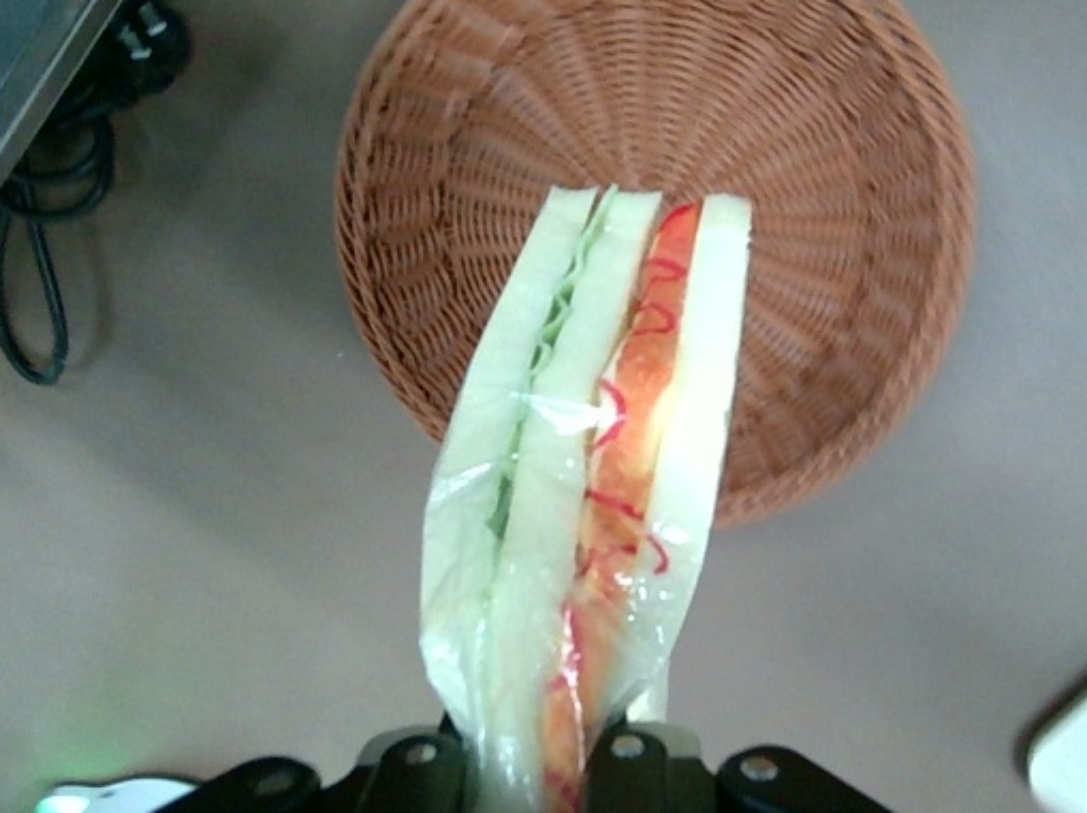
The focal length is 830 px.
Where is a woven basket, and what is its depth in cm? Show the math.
Pixel: (684, 43)
Endpoints: (355, 99), (965, 283)
Size in the image = sqrt((965 - 355)^2 + (283 - 99)^2) = 637 px
Physical size: about 28.7 cm
Distance from the camera = focal length * physical size / size in the image = 830 * 28.7 / 637 = 37.4 cm
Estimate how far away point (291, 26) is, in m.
0.42
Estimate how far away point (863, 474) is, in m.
0.46
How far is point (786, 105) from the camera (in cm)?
39.8
